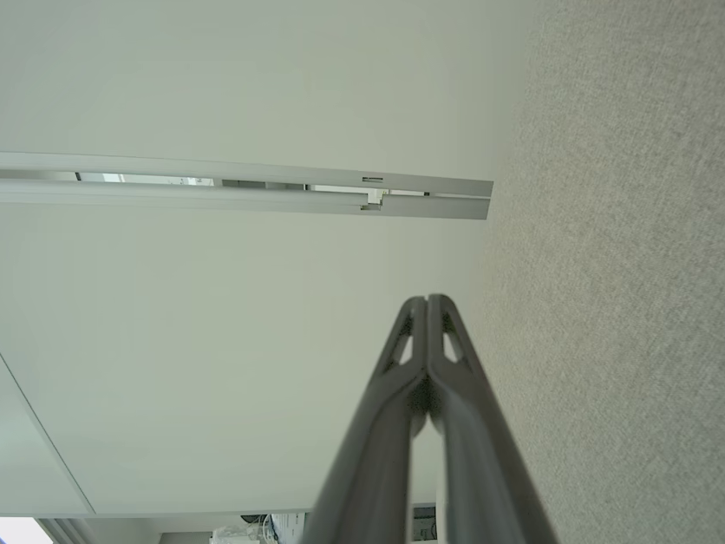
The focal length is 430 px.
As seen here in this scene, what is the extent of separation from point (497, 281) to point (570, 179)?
145 millimetres

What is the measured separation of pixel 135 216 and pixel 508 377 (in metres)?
0.714

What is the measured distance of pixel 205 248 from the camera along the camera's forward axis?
831 mm

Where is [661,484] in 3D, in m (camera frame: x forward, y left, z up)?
(0.168, -0.128, -0.092)

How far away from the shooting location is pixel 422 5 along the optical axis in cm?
60.5

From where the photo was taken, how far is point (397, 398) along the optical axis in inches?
2.94

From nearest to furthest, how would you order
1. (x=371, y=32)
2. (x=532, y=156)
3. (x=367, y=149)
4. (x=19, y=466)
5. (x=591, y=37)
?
(x=591, y=37)
(x=532, y=156)
(x=371, y=32)
(x=367, y=149)
(x=19, y=466)

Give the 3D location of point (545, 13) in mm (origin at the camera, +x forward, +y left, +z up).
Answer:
(309, -138, 196)

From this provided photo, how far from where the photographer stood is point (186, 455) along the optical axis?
1.174 metres

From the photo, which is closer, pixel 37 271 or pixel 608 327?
pixel 608 327

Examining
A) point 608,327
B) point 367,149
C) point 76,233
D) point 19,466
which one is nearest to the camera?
point 608,327

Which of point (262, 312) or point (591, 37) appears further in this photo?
point (262, 312)

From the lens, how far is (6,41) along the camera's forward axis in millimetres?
652

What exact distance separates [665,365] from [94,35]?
0.794m

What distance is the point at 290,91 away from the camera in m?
0.679

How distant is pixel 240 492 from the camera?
1.267 metres

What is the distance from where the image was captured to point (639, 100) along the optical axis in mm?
188

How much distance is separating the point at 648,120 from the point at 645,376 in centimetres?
11.7

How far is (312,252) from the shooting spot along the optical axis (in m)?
0.828

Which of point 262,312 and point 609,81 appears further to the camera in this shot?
point 262,312

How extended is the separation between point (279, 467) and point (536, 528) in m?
1.276

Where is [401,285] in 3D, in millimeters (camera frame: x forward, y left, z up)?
(862, -81, -28)

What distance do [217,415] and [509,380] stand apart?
91.7cm
